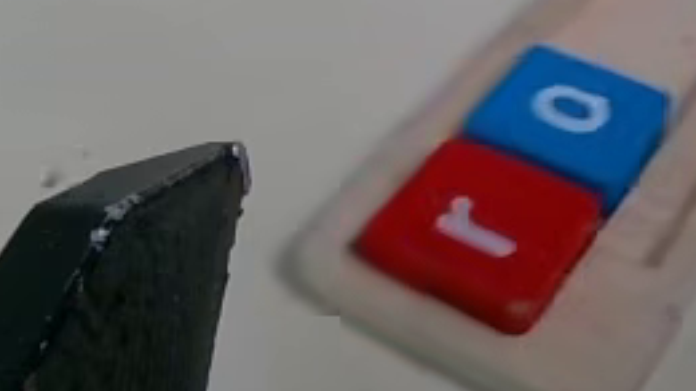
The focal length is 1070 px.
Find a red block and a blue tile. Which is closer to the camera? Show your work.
Red block: pixel (485, 234), depth ≈ 17.5 cm
Blue tile: pixel (584, 121), depth ≈ 19.9 cm
Depths: 17.5 < 19.9
Closer: red block
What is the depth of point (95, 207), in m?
0.075
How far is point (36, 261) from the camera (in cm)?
7.0
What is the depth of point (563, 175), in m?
0.189
